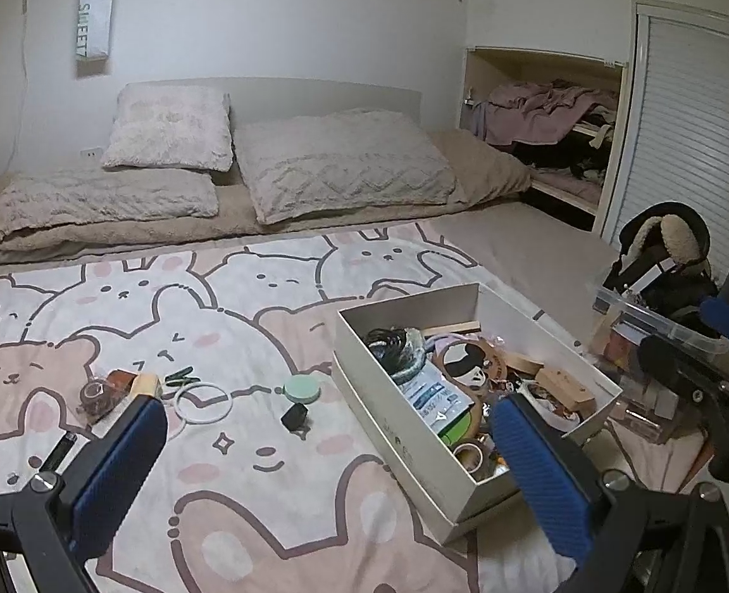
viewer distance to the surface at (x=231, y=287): 747 millimetres
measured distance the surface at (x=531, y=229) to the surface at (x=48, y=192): 1416 millimetres
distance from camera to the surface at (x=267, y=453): 434 millimetres
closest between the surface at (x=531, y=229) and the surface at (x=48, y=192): The surface at (x=48, y=192)
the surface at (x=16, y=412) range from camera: 376 millimetres
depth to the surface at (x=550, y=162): 1383 millimetres
